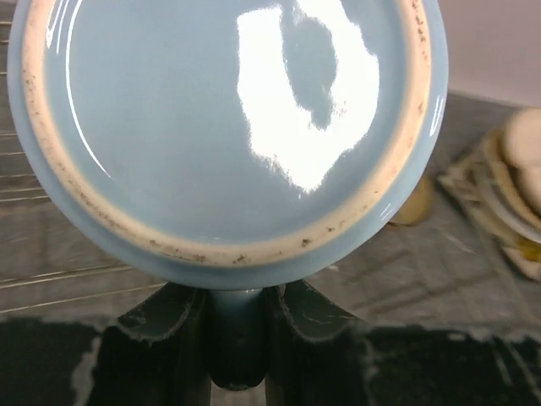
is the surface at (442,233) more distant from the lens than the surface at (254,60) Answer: yes
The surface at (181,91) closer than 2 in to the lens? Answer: no
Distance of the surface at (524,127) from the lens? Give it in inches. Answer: 22.9 in
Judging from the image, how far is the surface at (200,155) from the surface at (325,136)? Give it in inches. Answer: 1.1 in
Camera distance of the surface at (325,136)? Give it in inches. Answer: 3.2 in
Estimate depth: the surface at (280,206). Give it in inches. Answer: 3.2 in
